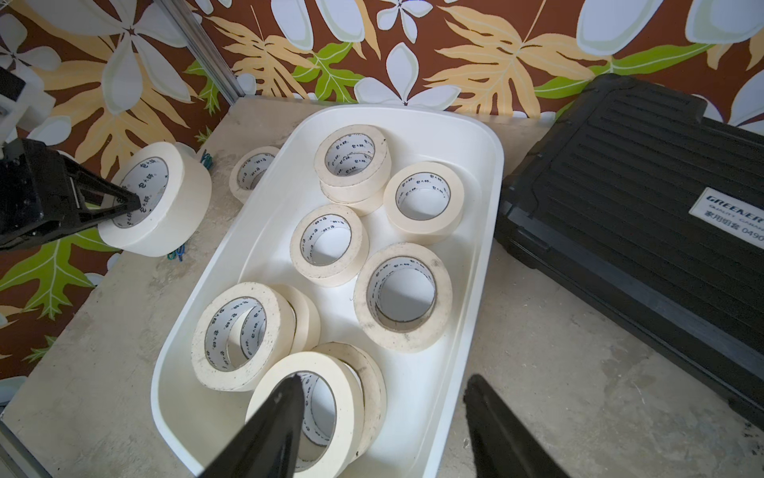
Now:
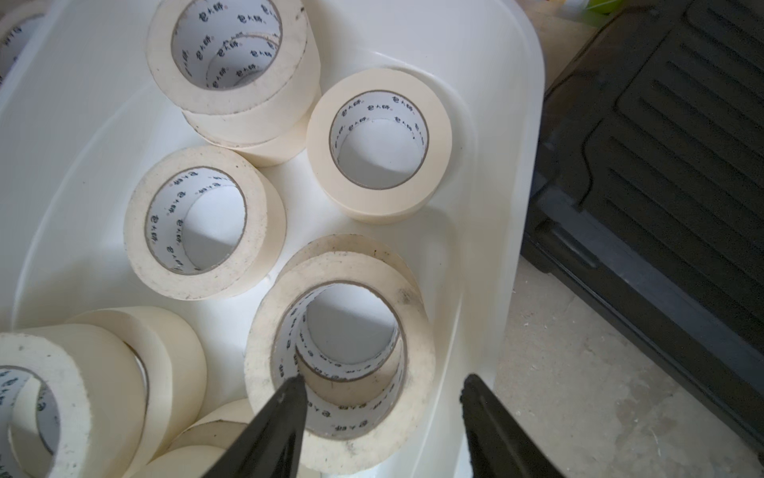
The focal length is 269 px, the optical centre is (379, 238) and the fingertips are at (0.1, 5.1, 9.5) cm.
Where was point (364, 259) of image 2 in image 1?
[414, 245]
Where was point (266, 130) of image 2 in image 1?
[363, 194]
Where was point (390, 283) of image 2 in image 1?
[428, 256]
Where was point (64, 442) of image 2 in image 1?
[267, 330]
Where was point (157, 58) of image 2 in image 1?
[318, 165]
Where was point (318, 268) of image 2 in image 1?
[391, 250]
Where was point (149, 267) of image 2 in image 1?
[301, 262]
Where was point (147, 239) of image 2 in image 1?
[300, 249]
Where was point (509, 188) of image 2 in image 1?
[487, 208]
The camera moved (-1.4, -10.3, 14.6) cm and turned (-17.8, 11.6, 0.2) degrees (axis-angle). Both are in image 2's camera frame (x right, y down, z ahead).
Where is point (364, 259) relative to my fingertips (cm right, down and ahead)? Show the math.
Match in image 1: (414, 245)
Lens distortion: small
With the camera's turn undone = (414, 245) rotated by (17.8, -11.6, -0.2) degrees = (359, 159)
Shift in y = 159 - 259 = -100 px
Pixels from centre = 159 - 238 = -79 px
Depth = (focal length * move down - pixels from centre * move ahead) / shift = (269 * (-10.3) - (-79) * 14.6) / (-100) = (-2770.7 - (-1153.4)) / (-100) = -1617.3 / (-100) = 16.2 cm
Right of the camera = (x - centre x) * depth / focal length = (364 - 379) * 16.2 / 269 = -0.9 cm
Down from the camera = (y - centre y) * depth / focal length = (259 - 238) * 16.2 / 269 = 1.3 cm
From the fingertips = (right, down, depth) - fingertips = (-0.9, 1.3, 16.2) - (0.1, 5.1, 9.5) = (-1.0, -3.8, 6.7) cm
Between the fingers? no
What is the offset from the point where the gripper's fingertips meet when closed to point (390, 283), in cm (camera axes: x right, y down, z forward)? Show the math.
Match in image 1: (428, 256)
Lens distortion: small
With the camera's turn undone = (428, 256) rotated by (17.8, -11.6, -0.2) degrees = (373, 171)
Shift in y = 171 - 283 = -112 px
Pixels from centre = 171 - 238 = -67 px
Depth = (focal length * move down - pixels from centre * move ahead) / shift = (269 * (-10.3) - (-67) * 14.6) / (-112) = (-2770.7 - (-978.2)) / (-112) = -1792.5 / (-112) = 16.0 cm
Right of the camera ≈ 0.6 cm
Down from the camera ≈ 2.5 cm
From the fingertips = (right, down, depth) - fingertips = (0.6, 2.5, 16.0) - (0.1, 5.1, 9.5) = (0.5, -2.6, 6.5) cm
Between the fingers? no
